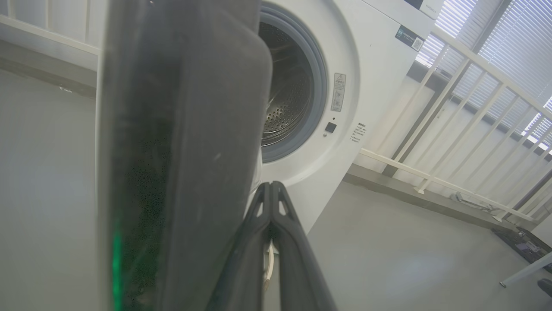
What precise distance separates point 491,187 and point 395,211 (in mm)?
801

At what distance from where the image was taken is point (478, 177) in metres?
1.293

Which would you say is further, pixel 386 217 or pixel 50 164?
pixel 386 217

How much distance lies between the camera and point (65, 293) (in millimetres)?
394

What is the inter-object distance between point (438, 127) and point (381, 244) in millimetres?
898

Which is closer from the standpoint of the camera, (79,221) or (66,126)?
(79,221)

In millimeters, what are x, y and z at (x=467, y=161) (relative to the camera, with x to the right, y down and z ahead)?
(1191, 74, 1294)

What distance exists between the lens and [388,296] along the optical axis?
25.08 inches

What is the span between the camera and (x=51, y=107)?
2.743ft

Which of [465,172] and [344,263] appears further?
[465,172]

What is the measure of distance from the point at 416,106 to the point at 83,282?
1.586 m

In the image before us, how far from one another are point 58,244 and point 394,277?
3.107ft

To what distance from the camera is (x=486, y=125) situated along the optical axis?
3.938 feet

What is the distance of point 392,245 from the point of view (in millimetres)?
838

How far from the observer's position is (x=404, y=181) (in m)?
1.388

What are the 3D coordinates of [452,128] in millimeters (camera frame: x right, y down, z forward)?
(1069, -124, 1271)

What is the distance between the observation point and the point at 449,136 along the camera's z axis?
129.3cm
